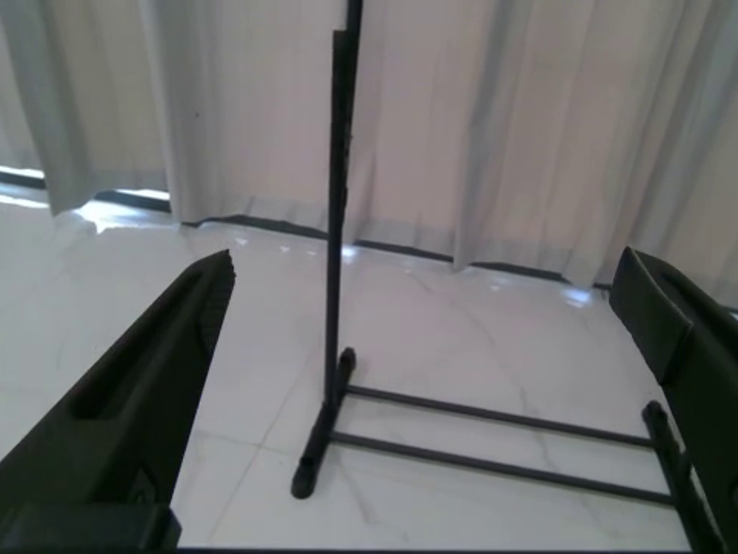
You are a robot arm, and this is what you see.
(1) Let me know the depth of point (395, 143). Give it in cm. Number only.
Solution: 158
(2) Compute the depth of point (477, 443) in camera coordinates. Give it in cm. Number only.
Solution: 102
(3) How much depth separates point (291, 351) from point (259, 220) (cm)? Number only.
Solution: 55
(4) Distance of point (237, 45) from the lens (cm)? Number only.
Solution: 152
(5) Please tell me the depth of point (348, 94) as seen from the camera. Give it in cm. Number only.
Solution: 66
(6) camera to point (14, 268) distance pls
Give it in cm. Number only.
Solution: 145
